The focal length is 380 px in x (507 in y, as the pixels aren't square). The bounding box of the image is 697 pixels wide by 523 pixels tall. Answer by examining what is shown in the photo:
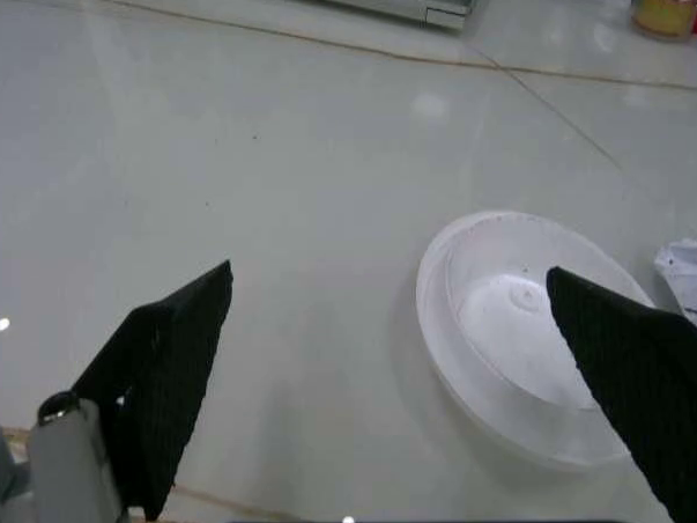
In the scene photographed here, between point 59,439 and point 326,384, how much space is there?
0.308ft

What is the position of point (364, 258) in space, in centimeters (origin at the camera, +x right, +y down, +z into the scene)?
(0.8, -0.1, 18.2)

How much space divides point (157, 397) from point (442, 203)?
16.4cm

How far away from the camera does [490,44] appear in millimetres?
324

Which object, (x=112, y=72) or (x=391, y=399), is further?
(x=112, y=72)

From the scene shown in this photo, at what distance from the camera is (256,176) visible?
0.218 m

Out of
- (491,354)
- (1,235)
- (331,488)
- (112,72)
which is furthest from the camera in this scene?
(112,72)

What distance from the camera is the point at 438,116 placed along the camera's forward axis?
256 millimetres

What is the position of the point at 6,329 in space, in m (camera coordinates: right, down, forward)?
(-0.145, 0.021, 0.158)

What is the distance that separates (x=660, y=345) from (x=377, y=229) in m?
0.129

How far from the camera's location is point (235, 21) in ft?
1.141

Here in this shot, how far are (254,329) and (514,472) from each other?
10.7cm

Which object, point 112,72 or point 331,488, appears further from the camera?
point 112,72

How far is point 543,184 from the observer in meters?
0.215

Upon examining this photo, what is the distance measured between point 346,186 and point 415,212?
4.1cm

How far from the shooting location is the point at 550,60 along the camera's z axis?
1.008 ft

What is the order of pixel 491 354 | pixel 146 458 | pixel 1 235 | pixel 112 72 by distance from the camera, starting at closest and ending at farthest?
pixel 146 458 < pixel 491 354 < pixel 1 235 < pixel 112 72

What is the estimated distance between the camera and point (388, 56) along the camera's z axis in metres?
0.308

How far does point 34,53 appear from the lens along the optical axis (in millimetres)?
306

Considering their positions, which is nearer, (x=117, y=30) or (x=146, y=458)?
(x=146, y=458)

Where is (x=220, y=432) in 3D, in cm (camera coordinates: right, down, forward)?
(-4.6, 4.6, 13.4)

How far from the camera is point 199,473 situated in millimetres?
126

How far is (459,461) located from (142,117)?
249 mm
